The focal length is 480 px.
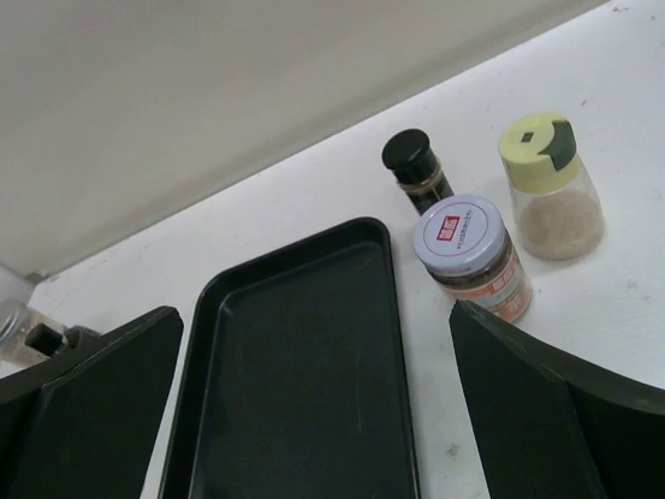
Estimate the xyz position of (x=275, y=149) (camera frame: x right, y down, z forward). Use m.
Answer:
(-0.084, -0.149, 0.706)

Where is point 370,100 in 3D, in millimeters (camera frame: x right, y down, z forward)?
(52, -202, 641)

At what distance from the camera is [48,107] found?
0.63 meters

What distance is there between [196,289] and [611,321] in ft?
1.49

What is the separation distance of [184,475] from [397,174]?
33.0cm

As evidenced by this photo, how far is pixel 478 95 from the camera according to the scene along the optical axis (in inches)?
21.07

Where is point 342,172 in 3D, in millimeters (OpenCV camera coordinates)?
(12, -94, 581)

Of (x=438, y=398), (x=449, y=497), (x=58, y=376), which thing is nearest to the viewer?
(x=58, y=376)

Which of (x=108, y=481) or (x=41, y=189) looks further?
(x=41, y=189)

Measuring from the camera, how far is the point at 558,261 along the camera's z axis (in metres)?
0.37

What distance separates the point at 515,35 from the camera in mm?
569

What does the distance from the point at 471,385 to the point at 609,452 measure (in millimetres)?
63

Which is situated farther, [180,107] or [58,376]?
[180,107]

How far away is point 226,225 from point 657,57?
515 millimetres

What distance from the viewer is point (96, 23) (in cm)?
54.5

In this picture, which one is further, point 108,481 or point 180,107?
point 180,107

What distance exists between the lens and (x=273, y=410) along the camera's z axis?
0.43m

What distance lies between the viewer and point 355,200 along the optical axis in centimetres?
53.9

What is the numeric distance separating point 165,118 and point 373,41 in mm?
300

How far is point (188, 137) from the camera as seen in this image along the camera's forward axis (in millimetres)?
682

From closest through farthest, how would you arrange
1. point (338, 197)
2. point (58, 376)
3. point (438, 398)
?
1. point (58, 376)
2. point (438, 398)
3. point (338, 197)

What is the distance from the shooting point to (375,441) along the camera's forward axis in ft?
1.19

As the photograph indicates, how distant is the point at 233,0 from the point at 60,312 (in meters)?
0.55
